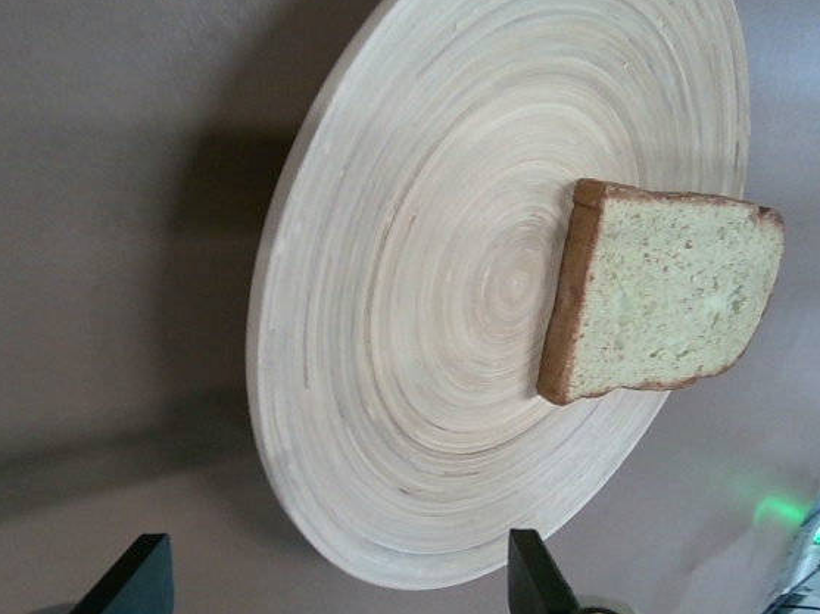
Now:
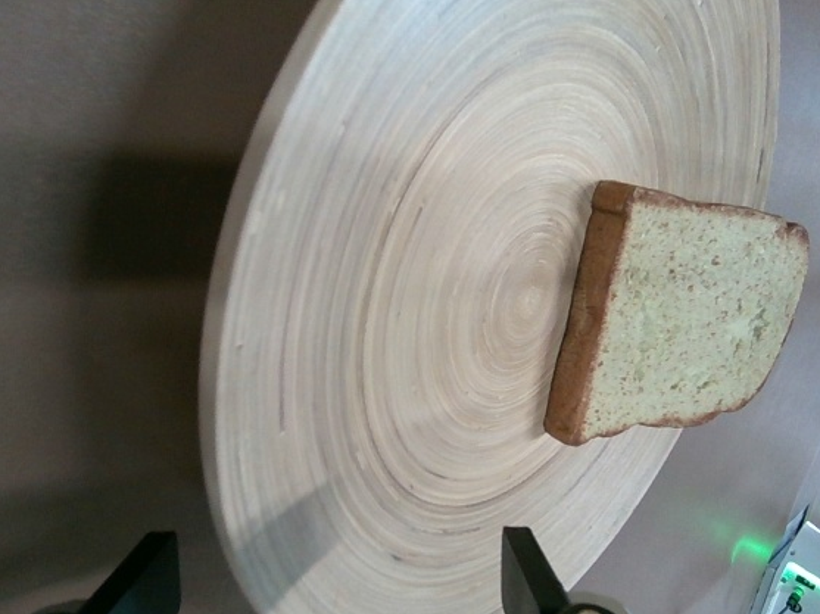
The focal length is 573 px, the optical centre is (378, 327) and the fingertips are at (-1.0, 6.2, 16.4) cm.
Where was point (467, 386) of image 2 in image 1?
[463, 355]
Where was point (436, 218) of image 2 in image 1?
[428, 222]
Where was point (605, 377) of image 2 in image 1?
[587, 347]
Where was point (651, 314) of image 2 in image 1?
[628, 292]
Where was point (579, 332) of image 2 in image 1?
[564, 308]
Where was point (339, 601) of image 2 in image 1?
[355, 519]
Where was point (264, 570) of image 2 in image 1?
[296, 491]
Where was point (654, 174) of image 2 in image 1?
[633, 169]
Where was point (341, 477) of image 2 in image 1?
[355, 425]
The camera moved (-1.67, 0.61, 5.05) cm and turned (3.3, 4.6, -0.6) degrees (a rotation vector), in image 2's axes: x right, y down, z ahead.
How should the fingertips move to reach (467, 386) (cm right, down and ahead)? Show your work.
In image 1: (463, 355)
Lens distortion: small
Corrected for the turn = (463, 355) rotated by (-3.3, -4.6, 0.6) degrees = (416, 388)
Disparity in x = 416 - 467 = -51 px
Pixels from centre = 416 - 378 = 38 px
Depth = (focal length · move right - pixels from centre · move ahead) / disparity = (573 · (-1.67) - 38 · 5.05) / (-51) = (-956.91 - 191.9) / (-51) = -1148.81 / (-51) = 22.5 cm
Right of the camera = (x - centre x) · depth / focal length = (467 - 378) · 22.5 / 573 = 3.5 cm
Down from the camera = (y - centre y) · depth / focal length = (386 - 327) · 22.5 / 573 = 2.3 cm
From the fingertips = (right, down, depth) - fingertips = (3.5, 2.3, 22.5) - (-1.0, 6.2, 16.4) = (4.5, -3.9, 6.1) cm
Is that point where the fingertips would close? no
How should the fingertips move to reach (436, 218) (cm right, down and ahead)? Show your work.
In image 1: (428, 222)
Lens distortion: small
Corrected for the turn = (428, 222) rotated by (-3.3, -4.6, 0.6) degrees = (383, 256)
Disparity in x = 383 - 436 = -53 px
Pixels from centre = 383 - 378 = 5 px
Depth = (focal length · move right - pixels from centre · move ahead) / disparity = (573 · (-1.67) - 5 · 5.05) / (-53) = (-956.91 - 25.25) / (-53) = -982.16 / (-53) = 18.5 cm
Right of the camera = (x - centre x) · depth / focal length = (436 - 378) · 18.5 / 573 = 1.9 cm
Down from the camera = (y - centre y) · depth / focal length = (218 - 327) · 18.5 / 573 = -3.5 cm
From the fingertips = (right, down, depth) - fingertips = (1.9, -3.5, 18.5) - (-1.0, 6.2, 16.4) = (2.9, -9.7, 2.1) cm
Is that point where the fingertips would close? no
